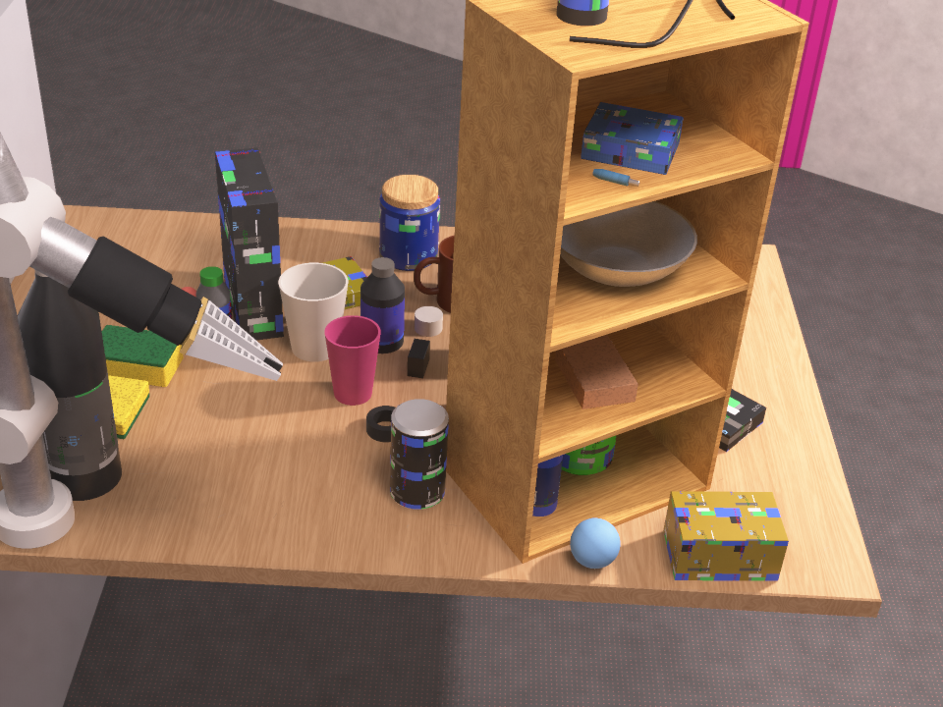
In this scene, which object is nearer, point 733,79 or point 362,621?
point 733,79

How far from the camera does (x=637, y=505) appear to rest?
62.06 inches

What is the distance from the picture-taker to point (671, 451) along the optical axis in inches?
65.19

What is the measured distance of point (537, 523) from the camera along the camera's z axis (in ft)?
5.059

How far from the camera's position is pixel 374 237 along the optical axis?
2047 mm

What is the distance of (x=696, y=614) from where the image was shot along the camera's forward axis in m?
2.516

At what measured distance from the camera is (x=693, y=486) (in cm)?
160.8

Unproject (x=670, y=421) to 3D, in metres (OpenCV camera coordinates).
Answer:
(0.248, 0.085, 1.640)

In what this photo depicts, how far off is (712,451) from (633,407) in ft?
0.490

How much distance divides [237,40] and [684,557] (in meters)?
3.491

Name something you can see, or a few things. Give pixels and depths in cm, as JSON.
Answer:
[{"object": "block", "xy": [418, 358], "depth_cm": 174.6}, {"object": "bowl", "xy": [629, 244], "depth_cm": 147.5}]

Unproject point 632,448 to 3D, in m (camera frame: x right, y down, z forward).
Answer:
(0.202, 0.119, 1.660)

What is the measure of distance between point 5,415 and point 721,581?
2.631ft

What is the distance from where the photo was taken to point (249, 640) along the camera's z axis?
2.410m

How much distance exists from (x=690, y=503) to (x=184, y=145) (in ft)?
9.072

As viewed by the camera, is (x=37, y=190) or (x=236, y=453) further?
(x=236, y=453)

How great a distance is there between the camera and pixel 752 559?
1473mm

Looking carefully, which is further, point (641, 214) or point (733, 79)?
point (641, 214)
